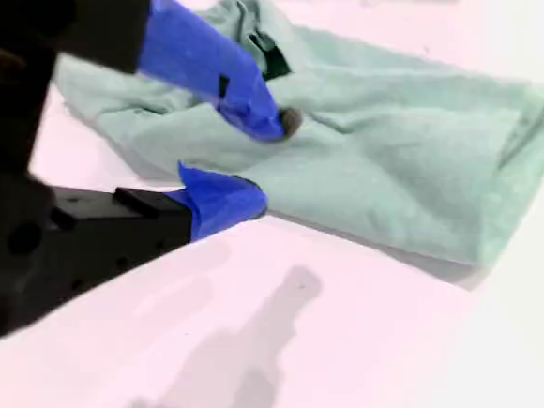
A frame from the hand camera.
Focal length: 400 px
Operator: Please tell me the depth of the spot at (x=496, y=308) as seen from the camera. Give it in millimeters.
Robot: 154
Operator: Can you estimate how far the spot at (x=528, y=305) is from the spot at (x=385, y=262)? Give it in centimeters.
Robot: 5.6
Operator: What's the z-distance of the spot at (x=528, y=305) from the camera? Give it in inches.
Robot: 6.0
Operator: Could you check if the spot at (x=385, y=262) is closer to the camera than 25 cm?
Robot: Yes
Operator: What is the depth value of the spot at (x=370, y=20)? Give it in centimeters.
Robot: 29.0
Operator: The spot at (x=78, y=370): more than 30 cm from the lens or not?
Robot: No
